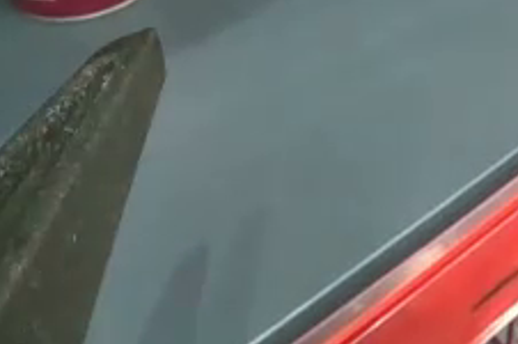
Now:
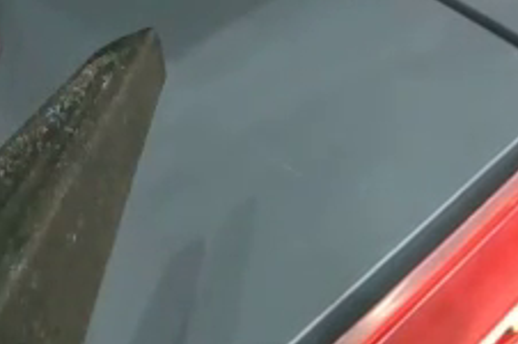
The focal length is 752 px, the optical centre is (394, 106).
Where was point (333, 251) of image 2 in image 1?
[466, 141]
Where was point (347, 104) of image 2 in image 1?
[476, 24]
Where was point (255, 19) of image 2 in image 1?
out of view
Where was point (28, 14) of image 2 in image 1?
out of view
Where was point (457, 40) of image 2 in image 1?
out of view
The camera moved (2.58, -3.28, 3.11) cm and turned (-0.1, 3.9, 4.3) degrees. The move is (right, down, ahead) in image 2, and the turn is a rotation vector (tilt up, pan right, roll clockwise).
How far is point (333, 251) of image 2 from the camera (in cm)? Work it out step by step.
Same point in image 1: (466, 141)
Lens distortion: small
Without the rotation = (466, 141) rotated by (0.1, -3.9, -4.3) degrees = (417, 136)
Disparity in y = 136 − 251 = -115 px
Pixels from centre = 136 − 106 = 30 px
Depth = (focal length × move down − pixels from centre × move ahead) / disparity = (752 × (-3.28) − 30 × 3.11) / (-115) = (-2466.56 − 93.3) / (-115) = -2559.86 / (-115) = 22.3 cm
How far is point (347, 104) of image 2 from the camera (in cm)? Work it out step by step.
Same point in image 1: (476, 24)
Lens distortion: small
Without the rotation = (476, 24) rotated by (0.1, -3.9, -4.3) degrees = (418, 19)
Disparity in y = 19 − 104 = -85 px
Pixels from centre = 19 − 106 = -87 px
Depth = (focal length × move down − pixels from centre × move ahead) / disparity = (752 × (-3.28) − (-87) × 3.11) / (-85) = (-2466.56 − (-270.57)) / (-85) = -2195.99 / (-85) = 25.8 cm
